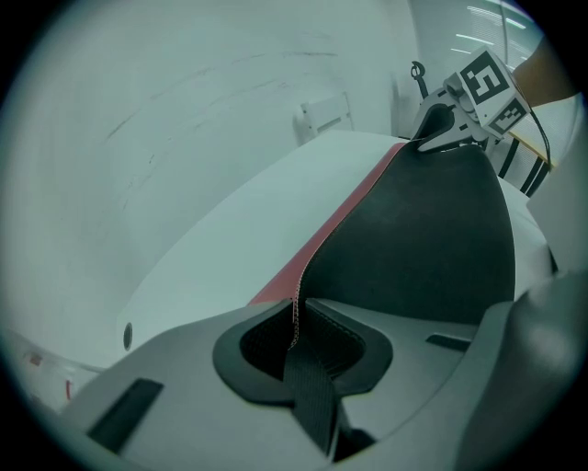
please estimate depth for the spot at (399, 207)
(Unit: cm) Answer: 14.1
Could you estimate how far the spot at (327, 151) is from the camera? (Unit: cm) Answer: 29.3
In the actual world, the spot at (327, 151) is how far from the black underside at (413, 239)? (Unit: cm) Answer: 26.7
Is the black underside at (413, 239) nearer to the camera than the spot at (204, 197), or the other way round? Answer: black underside at (413, 239)
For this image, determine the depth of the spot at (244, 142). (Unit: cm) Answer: 40.0
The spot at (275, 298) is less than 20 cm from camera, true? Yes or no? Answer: Yes.
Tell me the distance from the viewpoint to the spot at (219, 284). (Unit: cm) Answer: 16.4
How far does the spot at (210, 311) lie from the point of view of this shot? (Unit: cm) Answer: 14.4
